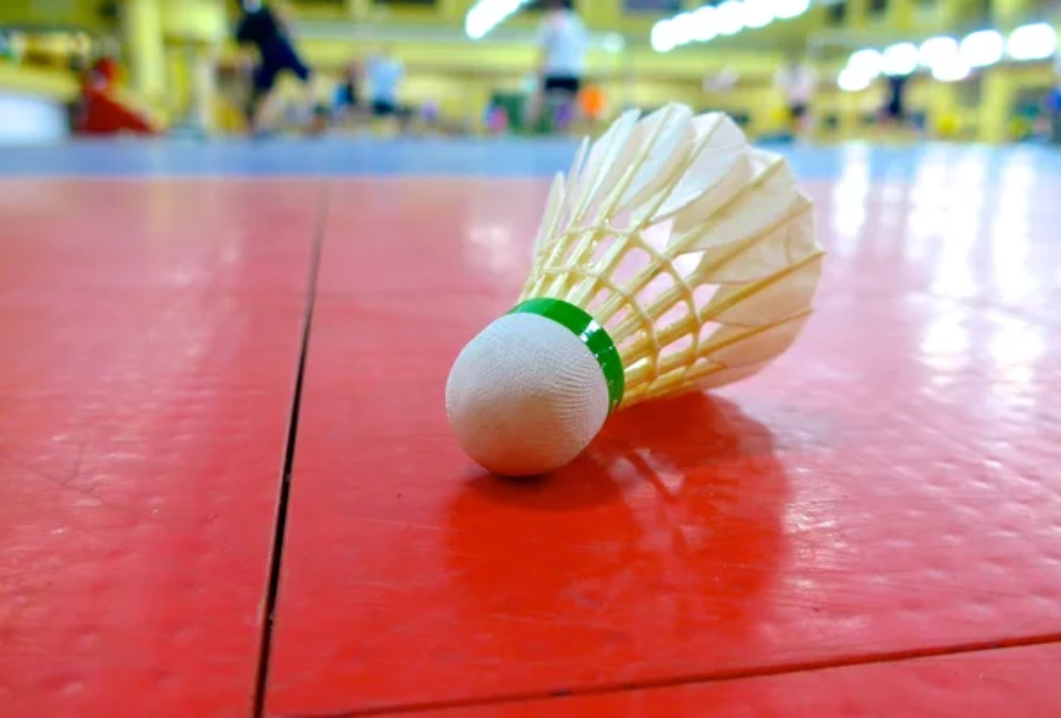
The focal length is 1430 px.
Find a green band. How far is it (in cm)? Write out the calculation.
Location: (586, 336)
Endpoints: (541, 297), (625, 388)
Size in the image = √((625 − 541)² + (388 − 297)²) = 124 px
Physical size ≈ 2.0 cm
Depth = focal length × physical size / size in the image = 1430 × 2.0 / 124 = 23.1 cm
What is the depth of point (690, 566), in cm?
20.7
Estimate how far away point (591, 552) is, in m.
0.21
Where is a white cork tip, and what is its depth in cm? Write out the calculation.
Location: (526, 397)
Endpoints: (474, 458), (573, 335)
Size in the image = √((573 − 474)² + (458 − 335)²) = 158 px
Physical size ≈ 2.5 cm
Depth = focal length × physical size / size in the image = 1430 × 2.5 / 158 = 22.6 cm
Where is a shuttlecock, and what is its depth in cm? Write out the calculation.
Location: (641, 289)
Endpoints: (467, 451), (782, 158)
Size in the image = √((782 − 467)² + (451 − 158)²) = 430 px
Physical size ≈ 7.5 cm
Depth = focal length × physical size / size in the image = 1430 × 7.5 / 430 = 24.9 cm
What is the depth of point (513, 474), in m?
0.23
